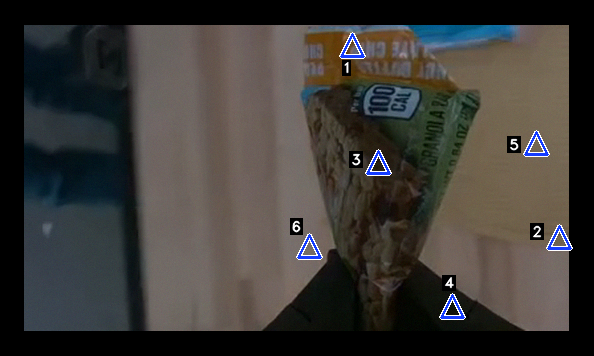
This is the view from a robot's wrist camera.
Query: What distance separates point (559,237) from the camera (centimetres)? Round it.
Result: 32 centimeters
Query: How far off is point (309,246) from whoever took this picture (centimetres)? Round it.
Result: 37 centimeters
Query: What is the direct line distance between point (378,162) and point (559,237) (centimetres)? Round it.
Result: 30 centimeters
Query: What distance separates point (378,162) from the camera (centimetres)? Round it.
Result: 8 centimeters
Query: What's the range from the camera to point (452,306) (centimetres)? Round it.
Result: 7 centimeters
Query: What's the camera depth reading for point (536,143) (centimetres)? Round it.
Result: 32 centimeters
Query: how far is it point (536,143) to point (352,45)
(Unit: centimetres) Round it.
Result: 29 centimeters
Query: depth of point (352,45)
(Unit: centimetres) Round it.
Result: 10 centimeters
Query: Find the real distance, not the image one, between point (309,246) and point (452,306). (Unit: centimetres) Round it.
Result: 31 centimeters
